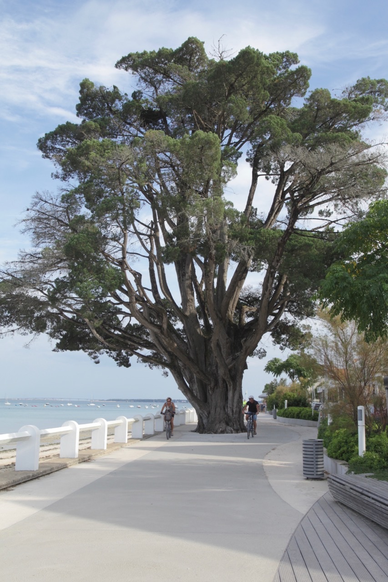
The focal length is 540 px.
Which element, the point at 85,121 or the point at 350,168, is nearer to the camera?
the point at 350,168

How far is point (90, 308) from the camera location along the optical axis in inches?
719

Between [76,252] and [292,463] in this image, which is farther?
[76,252]

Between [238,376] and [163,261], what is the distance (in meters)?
5.79

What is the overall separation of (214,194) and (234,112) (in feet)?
11.1

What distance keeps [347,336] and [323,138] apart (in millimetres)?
7945

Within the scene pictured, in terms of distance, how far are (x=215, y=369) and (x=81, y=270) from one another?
713 centimetres

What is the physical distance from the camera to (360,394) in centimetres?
1200

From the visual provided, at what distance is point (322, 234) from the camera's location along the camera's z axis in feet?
62.7

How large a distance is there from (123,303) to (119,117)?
803 cm

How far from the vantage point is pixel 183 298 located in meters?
22.9

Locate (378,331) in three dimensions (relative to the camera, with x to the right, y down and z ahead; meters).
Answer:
(2.96, 0.65, 8.59)

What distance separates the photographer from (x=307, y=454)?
387 inches

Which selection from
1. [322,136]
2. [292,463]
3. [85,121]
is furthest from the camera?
[85,121]

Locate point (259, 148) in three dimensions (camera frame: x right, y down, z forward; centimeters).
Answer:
(236, -510, 1919)

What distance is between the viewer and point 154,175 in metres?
19.0

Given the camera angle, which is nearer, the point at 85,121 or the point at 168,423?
the point at 168,423

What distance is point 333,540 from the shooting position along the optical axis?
17.9ft

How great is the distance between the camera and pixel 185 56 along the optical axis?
21672 mm

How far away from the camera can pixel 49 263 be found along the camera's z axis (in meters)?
19.7

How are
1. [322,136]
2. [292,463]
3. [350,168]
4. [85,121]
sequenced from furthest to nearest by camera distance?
[85,121] > [322,136] > [350,168] > [292,463]

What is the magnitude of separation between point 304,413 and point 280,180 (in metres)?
17.7

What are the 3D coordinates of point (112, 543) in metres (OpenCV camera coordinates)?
(-0.80, 2.49, 5.28)
